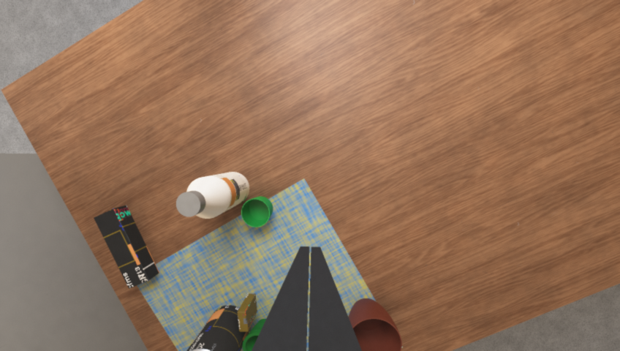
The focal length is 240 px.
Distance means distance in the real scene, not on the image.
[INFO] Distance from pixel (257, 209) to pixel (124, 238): 0.234 meters
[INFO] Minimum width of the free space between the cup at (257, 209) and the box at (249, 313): 0.134 meters
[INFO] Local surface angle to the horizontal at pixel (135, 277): 0 deg
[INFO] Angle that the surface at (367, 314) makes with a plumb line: 2 deg
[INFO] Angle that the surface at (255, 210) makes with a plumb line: 90 deg
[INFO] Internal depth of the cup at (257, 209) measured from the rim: 0.032 meters
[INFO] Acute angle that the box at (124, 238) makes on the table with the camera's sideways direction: 66 deg
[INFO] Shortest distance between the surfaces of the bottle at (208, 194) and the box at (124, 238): 0.167 meters
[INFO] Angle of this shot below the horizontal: 84 deg
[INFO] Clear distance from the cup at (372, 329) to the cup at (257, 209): 0.201 meters
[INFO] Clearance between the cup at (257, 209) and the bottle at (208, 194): 0.008 meters
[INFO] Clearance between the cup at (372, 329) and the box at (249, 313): 0.157 meters
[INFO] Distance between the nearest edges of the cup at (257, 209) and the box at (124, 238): 0.203 meters
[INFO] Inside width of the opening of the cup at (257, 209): 0.045 meters
